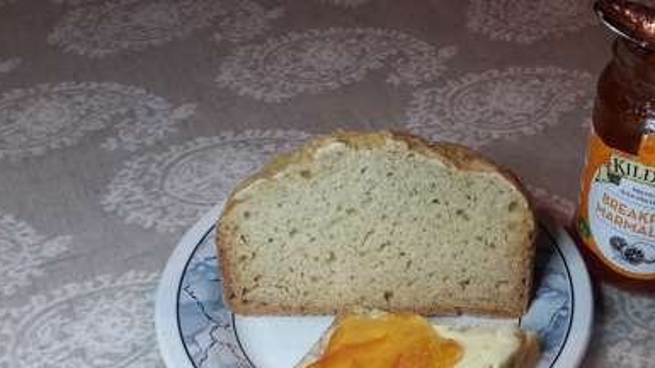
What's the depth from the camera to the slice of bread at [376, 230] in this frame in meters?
0.539 meters.

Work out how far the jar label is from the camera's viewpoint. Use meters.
It's roughly 0.513 meters from the lens.

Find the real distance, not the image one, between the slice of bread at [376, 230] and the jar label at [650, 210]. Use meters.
About 0.109 meters, straight-line.

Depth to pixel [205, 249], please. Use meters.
Somewhere near 0.559 meters.

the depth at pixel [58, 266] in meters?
It's 0.582 meters away.

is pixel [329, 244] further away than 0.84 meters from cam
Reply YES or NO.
NO

